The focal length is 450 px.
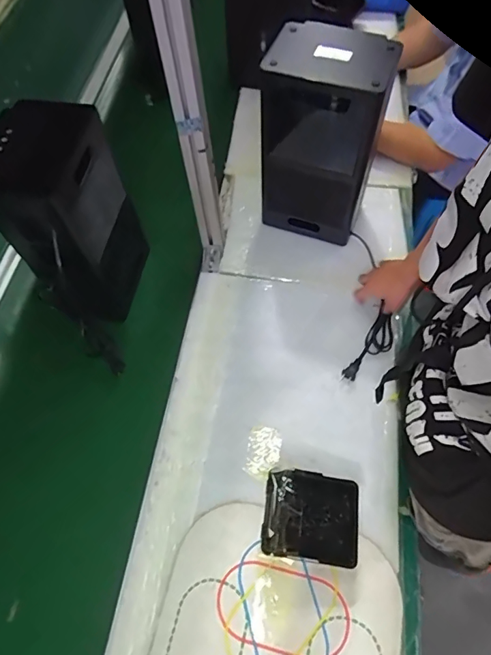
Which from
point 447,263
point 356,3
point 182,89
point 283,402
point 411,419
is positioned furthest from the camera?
point 356,3

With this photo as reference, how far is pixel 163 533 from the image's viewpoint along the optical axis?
0.703 metres

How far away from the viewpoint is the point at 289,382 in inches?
32.38

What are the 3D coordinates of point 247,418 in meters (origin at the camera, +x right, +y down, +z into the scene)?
(0.003, 0.158, 0.785)

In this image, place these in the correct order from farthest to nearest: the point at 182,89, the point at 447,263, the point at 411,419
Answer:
the point at 182,89 > the point at 411,419 > the point at 447,263

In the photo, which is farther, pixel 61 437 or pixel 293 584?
pixel 61 437

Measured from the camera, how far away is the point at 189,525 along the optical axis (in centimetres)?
71.0

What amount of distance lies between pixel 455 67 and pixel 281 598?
113.6cm

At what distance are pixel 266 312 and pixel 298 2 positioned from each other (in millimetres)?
716

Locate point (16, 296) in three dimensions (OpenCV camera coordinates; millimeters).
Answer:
(-486, -66, 957)

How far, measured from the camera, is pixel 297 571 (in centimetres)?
67.2

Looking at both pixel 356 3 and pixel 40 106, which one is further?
pixel 356 3

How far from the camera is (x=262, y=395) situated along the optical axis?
80.7 centimetres

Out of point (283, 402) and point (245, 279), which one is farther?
point (245, 279)

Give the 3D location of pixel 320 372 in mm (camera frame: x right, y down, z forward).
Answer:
(137, 82, 829)

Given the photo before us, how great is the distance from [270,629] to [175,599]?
14.3cm

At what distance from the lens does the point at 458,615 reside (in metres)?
1.296

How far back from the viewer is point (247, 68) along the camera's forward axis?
3.819 ft

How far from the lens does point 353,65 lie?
683 millimetres

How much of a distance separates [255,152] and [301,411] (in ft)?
2.037

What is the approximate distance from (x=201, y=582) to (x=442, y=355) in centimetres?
48.6

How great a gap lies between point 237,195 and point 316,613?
0.811 m

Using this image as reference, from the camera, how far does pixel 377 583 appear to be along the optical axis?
663 millimetres
